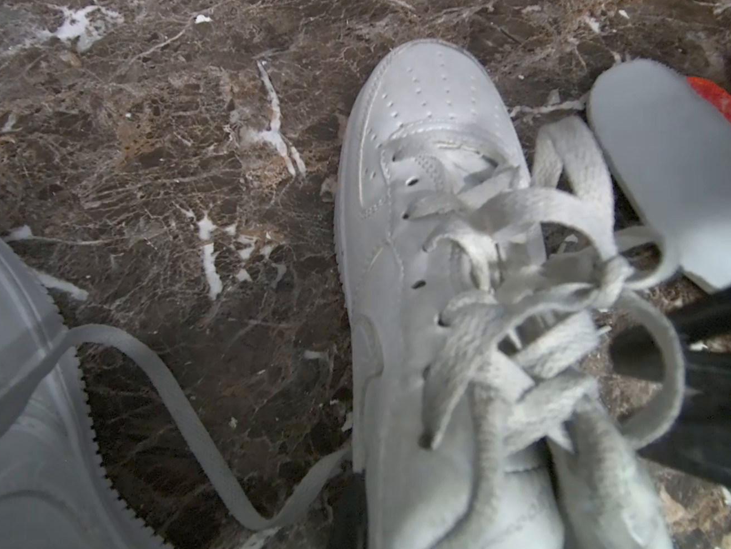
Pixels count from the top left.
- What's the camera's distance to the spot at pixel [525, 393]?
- The estimated depth of the spot at pixel [525, 393] from the camera is 0.074 m.
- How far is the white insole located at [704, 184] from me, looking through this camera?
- From the viewpoint of this photo, the white insole located at [704, 184] is 0.214 m away.
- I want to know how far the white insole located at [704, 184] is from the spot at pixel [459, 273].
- The white insole located at [704, 184] and the spot at pixel [459, 273] sit about 0.218 m from each other.
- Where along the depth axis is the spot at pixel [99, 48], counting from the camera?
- The camera sees the spot at pixel [99, 48] at a depth of 0.203 m.
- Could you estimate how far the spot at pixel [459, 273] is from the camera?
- The depth of the spot at pixel [459, 273] is 0.093 m.
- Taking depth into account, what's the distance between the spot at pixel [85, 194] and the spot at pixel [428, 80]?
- The vector from the spot at pixel [85, 194] to the spot at pixel [428, 80] has a length of 0.166 m.
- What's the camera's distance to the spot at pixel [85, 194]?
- The depth of the spot at pixel [85, 194] is 0.181 m.
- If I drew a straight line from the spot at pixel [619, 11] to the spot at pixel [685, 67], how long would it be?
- The distance separating the spot at pixel [619, 11] and the spot at pixel [685, 67] is roughly 0.060 m.
